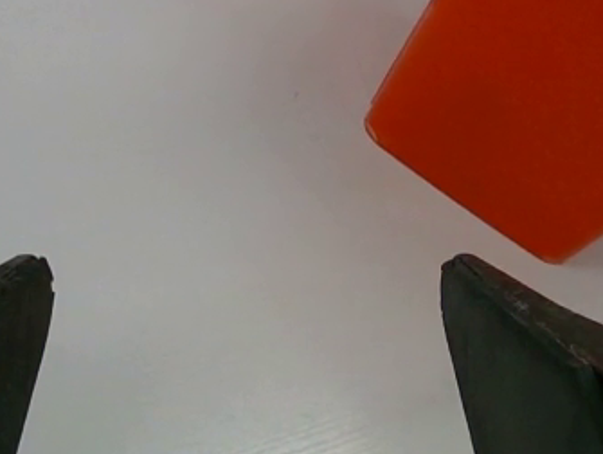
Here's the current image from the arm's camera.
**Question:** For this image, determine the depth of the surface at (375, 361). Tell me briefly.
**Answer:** Approximately 20.2 in.

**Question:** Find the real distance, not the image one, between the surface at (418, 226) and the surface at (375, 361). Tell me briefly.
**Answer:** They're about 5.7 in apart.

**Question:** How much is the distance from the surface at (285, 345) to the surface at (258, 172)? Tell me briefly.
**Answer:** 5.9 in or so.

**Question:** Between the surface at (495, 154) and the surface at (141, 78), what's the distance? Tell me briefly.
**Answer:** Just about 12.0 in.

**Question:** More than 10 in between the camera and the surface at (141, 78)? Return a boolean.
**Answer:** True

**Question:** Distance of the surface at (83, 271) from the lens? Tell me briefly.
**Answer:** The depth is 18.2 in.

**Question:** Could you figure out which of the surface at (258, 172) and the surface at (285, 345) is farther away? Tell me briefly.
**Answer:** The surface at (258, 172) is farther.

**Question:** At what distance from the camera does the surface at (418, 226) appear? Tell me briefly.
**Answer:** About 24.0 in from the camera.

